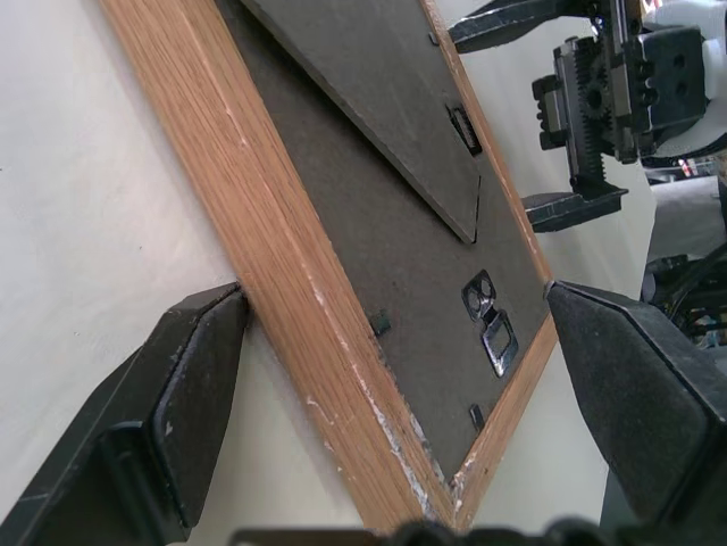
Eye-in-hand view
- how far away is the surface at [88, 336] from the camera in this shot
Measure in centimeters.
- Approximately 8.2 centimeters.
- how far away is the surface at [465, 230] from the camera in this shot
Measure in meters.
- About 0.150 meters from the camera.
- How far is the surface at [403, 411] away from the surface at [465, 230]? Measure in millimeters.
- Straight line: 73 millimeters.
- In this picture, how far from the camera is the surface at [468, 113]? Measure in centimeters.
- Approximately 19.0 centimeters.
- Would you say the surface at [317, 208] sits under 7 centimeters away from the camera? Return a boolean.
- False
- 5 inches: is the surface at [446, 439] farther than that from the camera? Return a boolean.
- False
